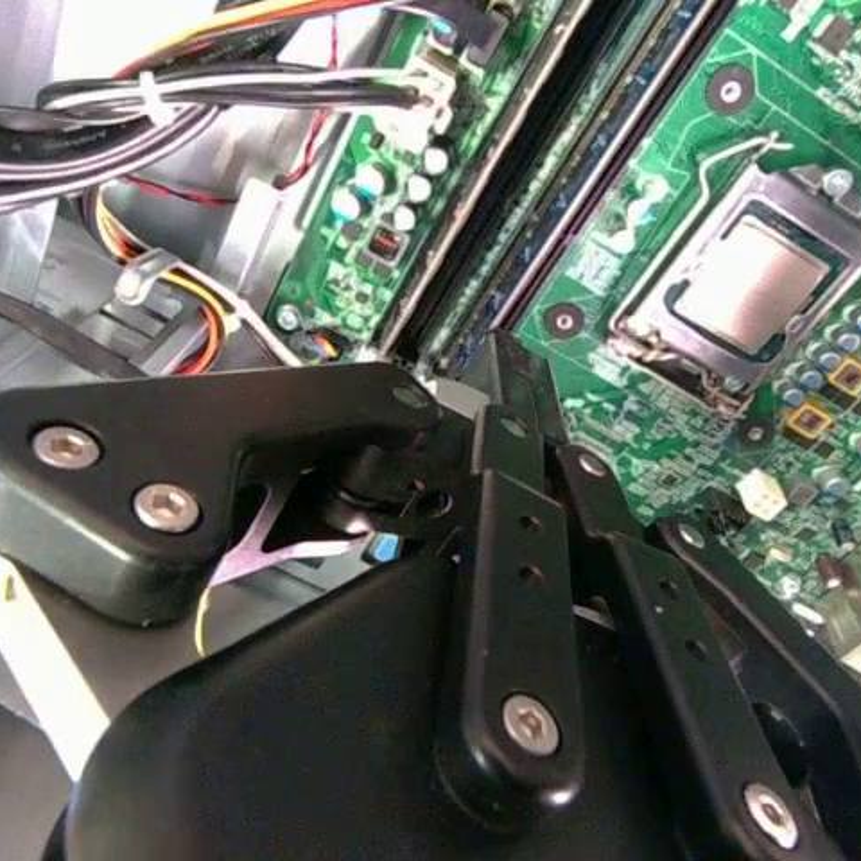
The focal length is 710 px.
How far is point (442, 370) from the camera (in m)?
0.224
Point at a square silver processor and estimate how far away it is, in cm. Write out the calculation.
Position in the image: (756, 278)
Edge pixels: (718, 337), (783, 238)
Size in pixels = √((783 - 718)² + (337 - 238)²) = 118 px
Physical size ≈ 3.2 cm
Distance from the camera = focal length × physical size / size in pixels = 710 × 3.2 / 118 = 19.3 cm
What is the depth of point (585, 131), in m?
0.184
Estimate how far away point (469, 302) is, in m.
0.211
